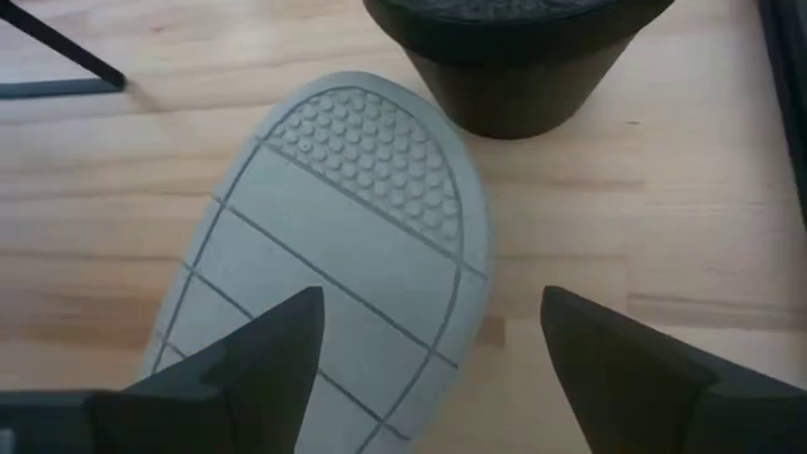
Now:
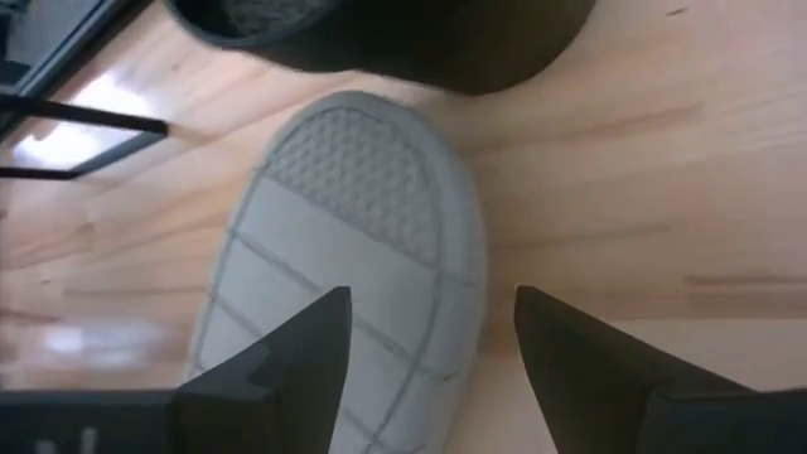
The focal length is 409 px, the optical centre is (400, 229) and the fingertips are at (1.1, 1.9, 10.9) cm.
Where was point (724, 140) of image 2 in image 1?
[658, 207]
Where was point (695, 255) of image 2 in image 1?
[635, 278]
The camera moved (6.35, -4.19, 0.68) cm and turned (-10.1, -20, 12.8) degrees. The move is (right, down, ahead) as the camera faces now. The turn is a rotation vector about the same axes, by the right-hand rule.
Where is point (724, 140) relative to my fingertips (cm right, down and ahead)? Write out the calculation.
In image 1: (658, 207)
Lens distortion: small
Without the rotation = (658, 207) rotated by (10.1, 20, -12.8) degrees = (921, 6)
Shift in x = 921 - 724 = 197 px
Pixels from centre = 921 - 400 = 521 px
Depth = (focal length * move right - pixels from centre * move ahead) / shift = (409 * 6.35 - 521 * 0.68) / 197 = (2597.15 - 354.28) / 197 = 2242.87 / 197 = 11.4 cm
Right of the camera: about 9.2 cm
Down from the camera: about -2.5 cm
Offset = (right, down, depth) - fingertips = (9.2, -2.5, 11.4) - (1.1, 1.9, 10.9) = (8.1, -4.4, 0.5) cm
Between the fingers? no
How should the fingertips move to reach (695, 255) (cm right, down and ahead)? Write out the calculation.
In image 1: (635, 278)
Lens distortion: small
Without the rotation = (635, 278) rotated by (10.1, 20, -12.8) degrees = (886, 118)
Shift in x = 886 - 695 = 191 px
Pixels from centre = 886 - 400 = 486 px
Depth = (focal length * move right - pixels from centre * move ahead) / shift = (409 * 6.35 - 486 * 0.68) / 191 = (2597.15 - 330.48) / 191 = 2266.67 / 191 = 11.9 cm
Right of the camera = (x - centre x) * depth / focal length = (695 - 400) * 11.9 / 409 = 8.6 cm
Down from the camera = (y - centre y) * depth / focal length = (255 - 229) * 11.9 / 409 = 0.8 cm
Offset = (right, down, depth) - fingertips = (8.6, 0.8, 11.9) - (1.1, 1.9, 10.9) = (7.5, -1.1, 1.0) cm
Between the fingers? no
